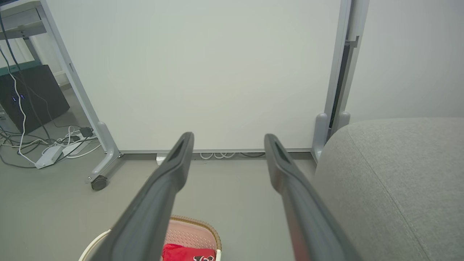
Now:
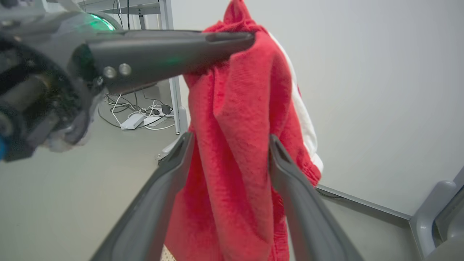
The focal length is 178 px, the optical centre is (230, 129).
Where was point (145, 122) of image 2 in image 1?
[65, 153]
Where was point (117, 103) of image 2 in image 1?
[23, 144]
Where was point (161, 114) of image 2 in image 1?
[81, 138]
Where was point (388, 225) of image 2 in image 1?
[300, 161]
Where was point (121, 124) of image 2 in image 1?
[35, 163]
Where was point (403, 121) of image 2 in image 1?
[277, 80]
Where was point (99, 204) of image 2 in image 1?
[37, 247]
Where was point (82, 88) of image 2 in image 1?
out of view
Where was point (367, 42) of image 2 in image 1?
[233, 26]
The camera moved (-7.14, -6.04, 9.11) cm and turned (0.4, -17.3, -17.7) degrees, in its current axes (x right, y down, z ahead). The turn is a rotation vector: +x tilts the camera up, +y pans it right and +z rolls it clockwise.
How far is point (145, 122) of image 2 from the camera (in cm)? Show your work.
Same point in image 1: (65, 153)
Lens distortion: too large to triangulate
Depth ≈ 118.0 cm
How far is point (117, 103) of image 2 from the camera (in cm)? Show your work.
Same point in image 1: (23, 144)
Lens distortion: too large to triangulate
Depth ≈ 146.0 cm
